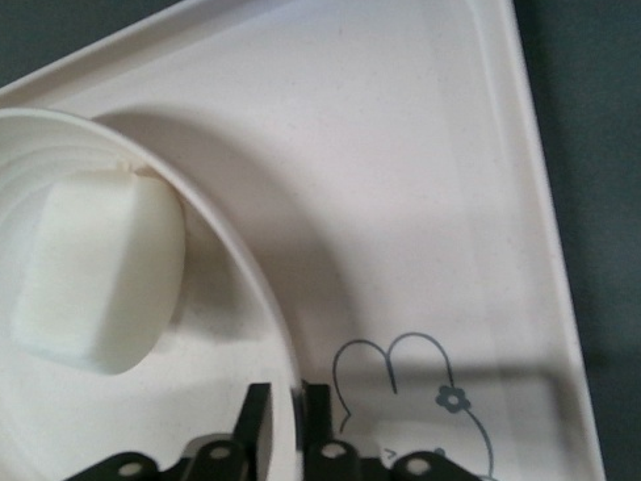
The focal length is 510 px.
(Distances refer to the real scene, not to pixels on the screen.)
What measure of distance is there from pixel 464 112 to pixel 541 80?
0.071 feet

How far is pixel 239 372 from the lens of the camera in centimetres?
17.3

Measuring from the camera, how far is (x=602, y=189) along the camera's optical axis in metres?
0.136

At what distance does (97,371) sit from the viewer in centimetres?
14.9

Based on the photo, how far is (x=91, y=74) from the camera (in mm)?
189

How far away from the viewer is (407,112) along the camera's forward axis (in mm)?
148

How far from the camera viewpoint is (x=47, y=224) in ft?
0.502

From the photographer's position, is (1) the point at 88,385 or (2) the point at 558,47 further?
(1) the point at 88,385

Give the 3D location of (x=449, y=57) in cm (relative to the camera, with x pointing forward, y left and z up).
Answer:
(14.1, -3.6, 5.1)

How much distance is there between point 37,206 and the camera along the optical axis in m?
0.183

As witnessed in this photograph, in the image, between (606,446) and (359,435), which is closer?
(606,446)

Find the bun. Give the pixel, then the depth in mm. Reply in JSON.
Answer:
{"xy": [103, 275], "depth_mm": 146}

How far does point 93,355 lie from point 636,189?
0.155 m

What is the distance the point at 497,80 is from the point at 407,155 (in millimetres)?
31

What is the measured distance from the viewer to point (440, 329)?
0.156 metres

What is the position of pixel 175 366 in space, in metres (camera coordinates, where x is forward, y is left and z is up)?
(0.183, 0.053, -0.046)

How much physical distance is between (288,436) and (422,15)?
0.443ft

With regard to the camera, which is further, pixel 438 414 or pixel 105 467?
pixel 438 414
